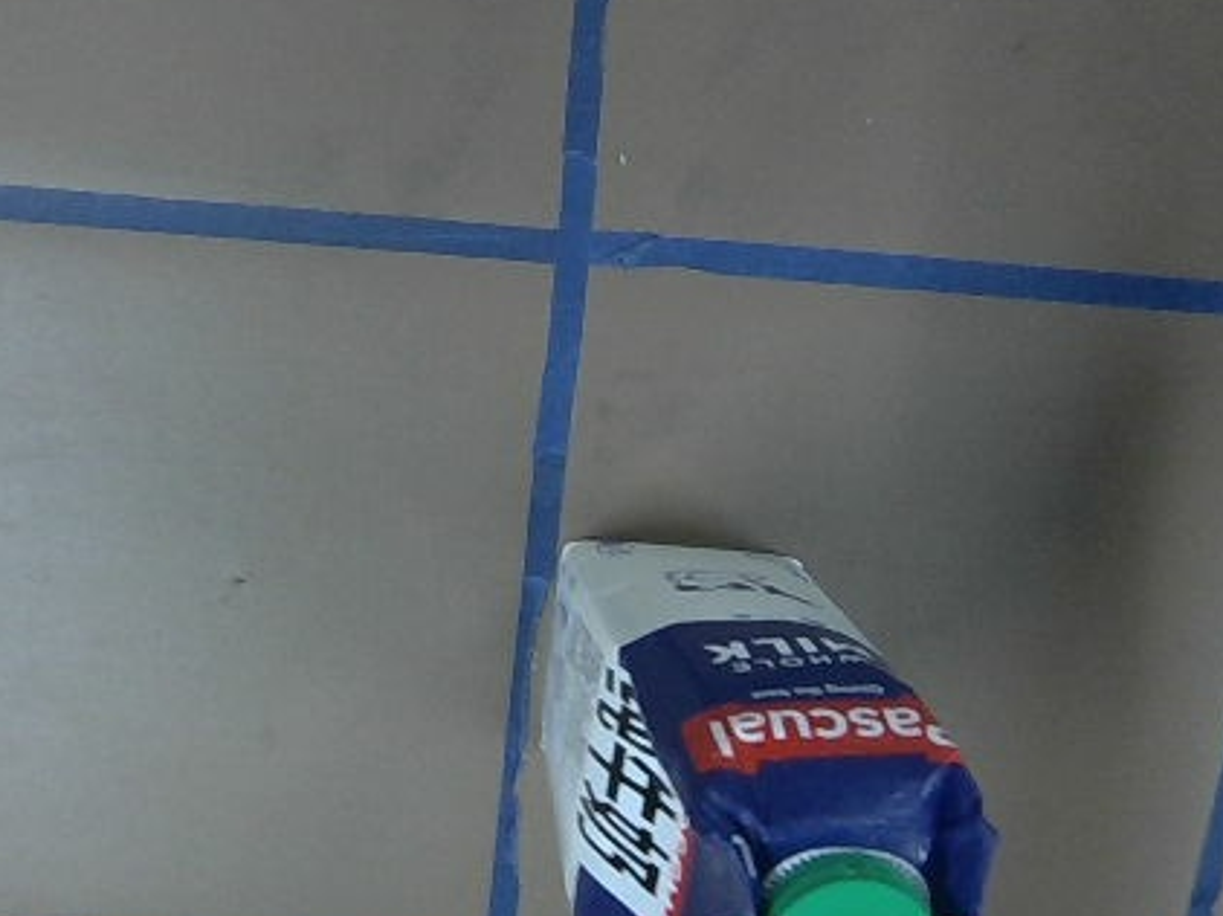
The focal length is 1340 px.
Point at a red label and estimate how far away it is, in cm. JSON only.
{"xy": [749, 737], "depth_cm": 25.8}
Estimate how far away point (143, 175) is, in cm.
38.6
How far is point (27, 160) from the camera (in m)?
0.384
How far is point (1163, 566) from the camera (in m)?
0.428
